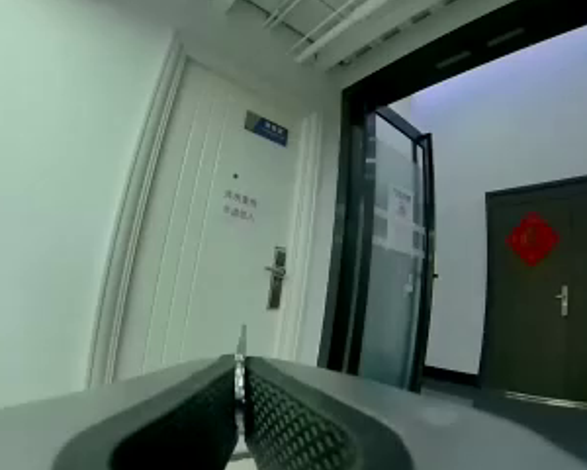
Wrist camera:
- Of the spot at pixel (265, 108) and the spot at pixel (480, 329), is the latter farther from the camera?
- Yes.
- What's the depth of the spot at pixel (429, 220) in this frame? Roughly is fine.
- About 7 feet.
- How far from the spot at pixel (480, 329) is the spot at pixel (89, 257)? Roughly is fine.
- About 13 feet.
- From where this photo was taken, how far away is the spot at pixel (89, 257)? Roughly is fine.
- About 3 feet.
